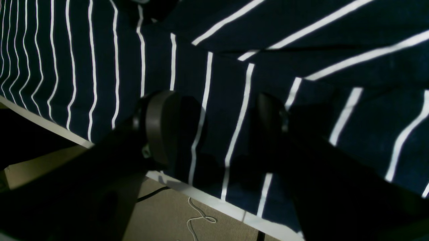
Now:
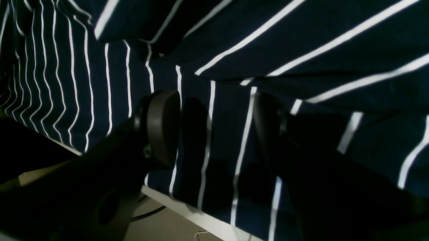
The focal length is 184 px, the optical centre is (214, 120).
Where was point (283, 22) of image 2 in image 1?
out of view
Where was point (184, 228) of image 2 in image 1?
[174, 218]
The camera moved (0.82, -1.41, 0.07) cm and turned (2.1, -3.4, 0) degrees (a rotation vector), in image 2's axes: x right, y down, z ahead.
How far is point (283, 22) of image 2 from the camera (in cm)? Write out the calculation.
Match in image 1: out of view, so can't triangulate
Depth by eye ~ 8.5 cm
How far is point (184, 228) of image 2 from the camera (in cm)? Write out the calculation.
Match in image 1: (174, 218)
Lens distortion: small
With the camera's turn undone = (174, 218) rotated by (-2.1, 3.4, 0) degrees = (185, 226)
Disparity in y = 226 - 228 = -2 px, too small to triangulate
Depth by eye ~ 117.3 cm
